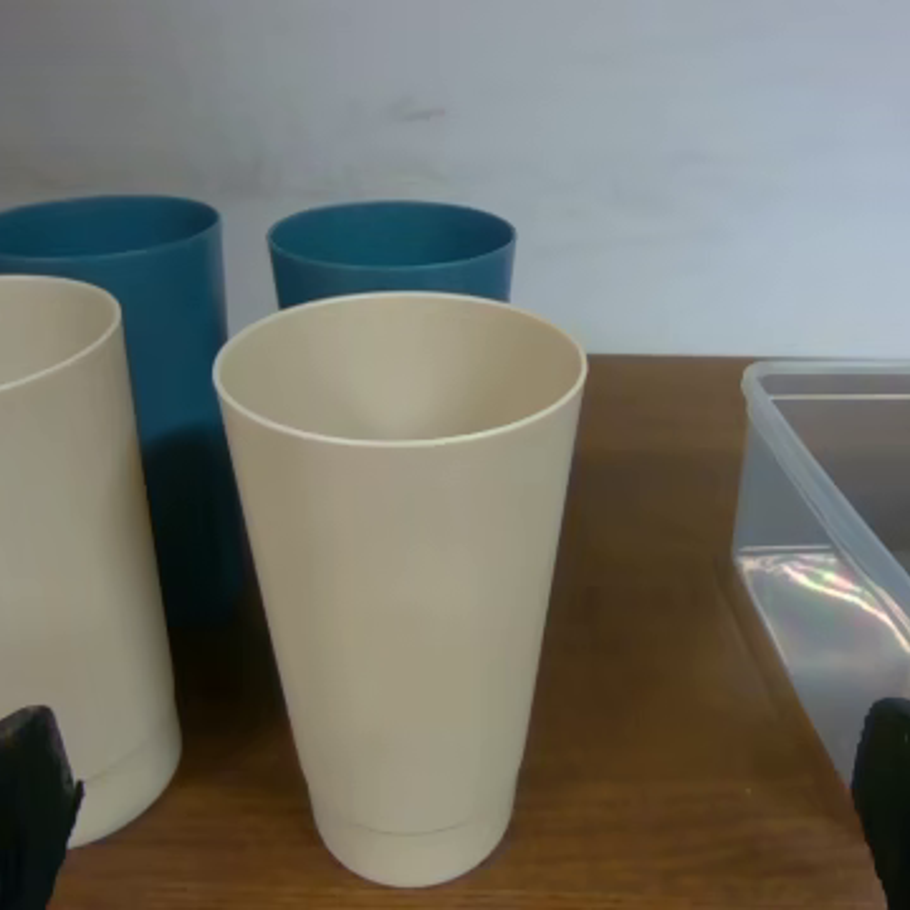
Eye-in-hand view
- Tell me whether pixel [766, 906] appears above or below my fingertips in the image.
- Below
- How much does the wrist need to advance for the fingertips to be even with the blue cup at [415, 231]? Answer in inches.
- 10.6 inches
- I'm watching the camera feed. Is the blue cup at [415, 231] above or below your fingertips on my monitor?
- Above
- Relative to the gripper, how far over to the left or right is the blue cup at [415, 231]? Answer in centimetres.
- Left by 2.3 centimetres
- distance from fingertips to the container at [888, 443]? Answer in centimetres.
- 35.3 centimetres
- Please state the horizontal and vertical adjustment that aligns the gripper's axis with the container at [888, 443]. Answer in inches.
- Right by 7.7 inches and down by 3.6 inches
